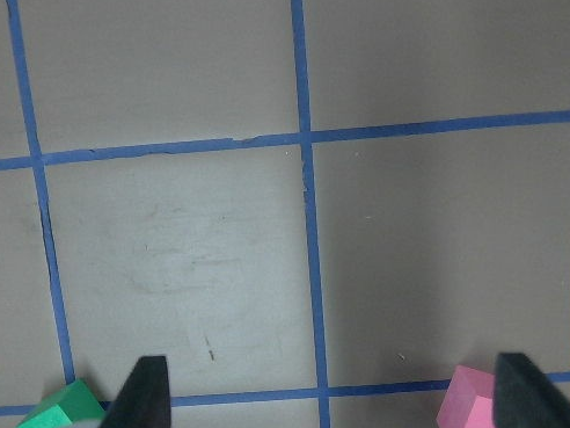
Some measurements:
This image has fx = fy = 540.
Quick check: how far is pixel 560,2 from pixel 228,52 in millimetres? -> 276 mm
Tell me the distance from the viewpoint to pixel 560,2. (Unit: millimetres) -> 446 mm
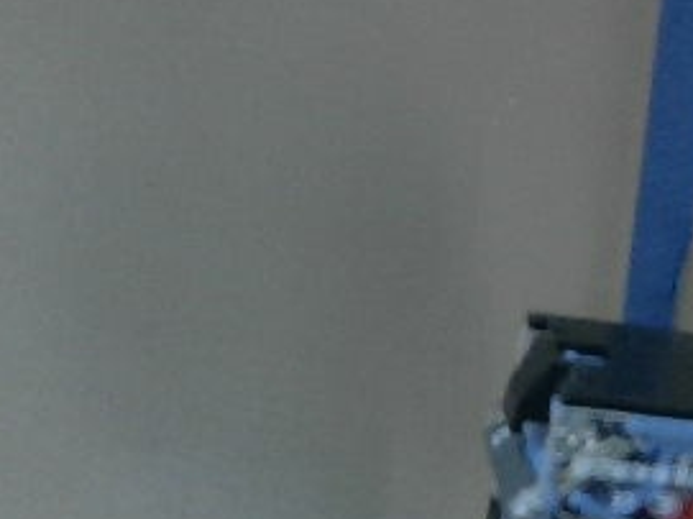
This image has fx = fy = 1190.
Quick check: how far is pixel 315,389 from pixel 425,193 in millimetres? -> 39 mm
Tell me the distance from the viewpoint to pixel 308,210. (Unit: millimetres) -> 203 mm
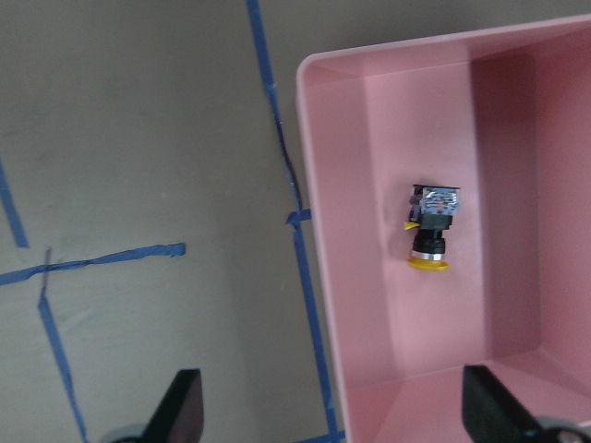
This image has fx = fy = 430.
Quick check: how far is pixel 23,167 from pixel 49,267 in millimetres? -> 89 mm
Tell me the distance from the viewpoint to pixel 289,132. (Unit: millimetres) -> 377 mm
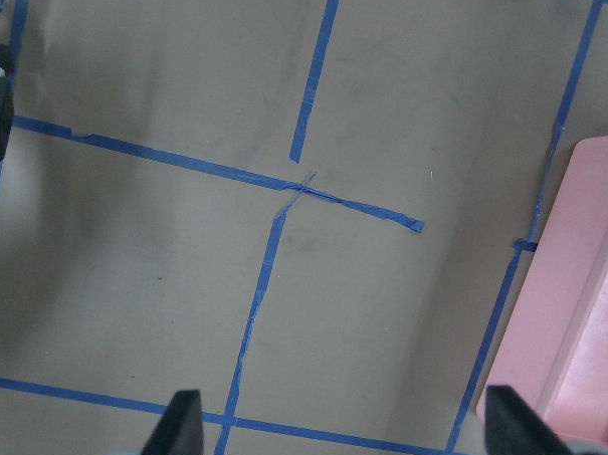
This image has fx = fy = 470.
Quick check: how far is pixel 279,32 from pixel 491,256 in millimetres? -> 288 mm
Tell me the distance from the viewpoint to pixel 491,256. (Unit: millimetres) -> 456 mm
